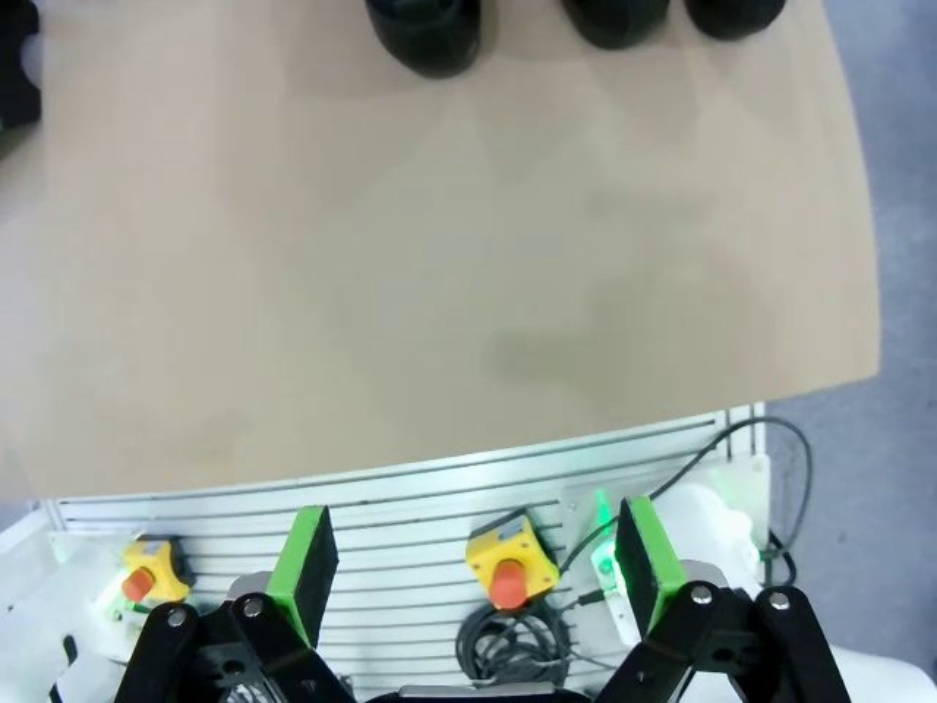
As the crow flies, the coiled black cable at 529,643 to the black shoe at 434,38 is 628 mm.
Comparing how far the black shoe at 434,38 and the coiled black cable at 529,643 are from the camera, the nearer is the black shoe.
